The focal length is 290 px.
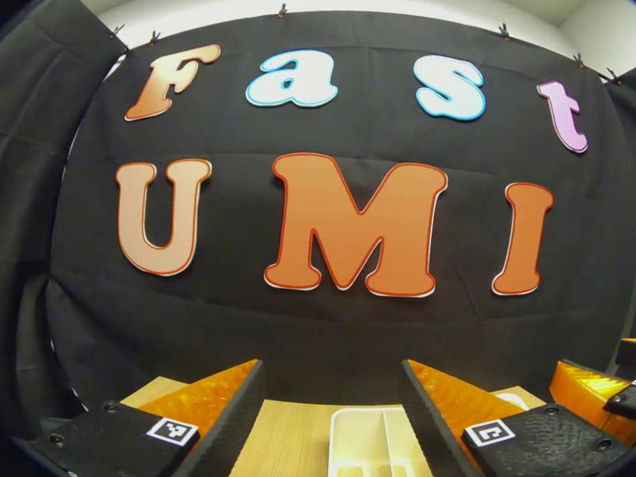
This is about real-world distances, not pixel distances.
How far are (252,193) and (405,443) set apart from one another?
2.157 ft

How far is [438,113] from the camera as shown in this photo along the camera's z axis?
1.804ft

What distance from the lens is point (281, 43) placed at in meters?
0.592

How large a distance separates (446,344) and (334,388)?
0.305 metres

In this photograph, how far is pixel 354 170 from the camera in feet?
1.857

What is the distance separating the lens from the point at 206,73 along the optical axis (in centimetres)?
60.5

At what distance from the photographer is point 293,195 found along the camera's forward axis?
22.55 inches

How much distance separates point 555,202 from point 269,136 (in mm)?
750

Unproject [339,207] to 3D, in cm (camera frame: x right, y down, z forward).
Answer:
(4.4, -7.2, 56.3)

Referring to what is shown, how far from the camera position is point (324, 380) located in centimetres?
61.9

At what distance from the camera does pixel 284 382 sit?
24.77 inches

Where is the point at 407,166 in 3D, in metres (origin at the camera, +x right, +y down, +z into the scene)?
(0.187, -0.171, 0.551)

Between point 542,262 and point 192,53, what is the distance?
1.187 metres

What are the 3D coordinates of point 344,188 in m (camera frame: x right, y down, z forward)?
(0.053, -0.115, 0.563)

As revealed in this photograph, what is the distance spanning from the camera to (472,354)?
567mm

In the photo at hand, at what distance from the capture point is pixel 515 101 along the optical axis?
536 mm

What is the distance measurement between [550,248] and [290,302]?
670mm

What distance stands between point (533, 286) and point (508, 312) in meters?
0.102
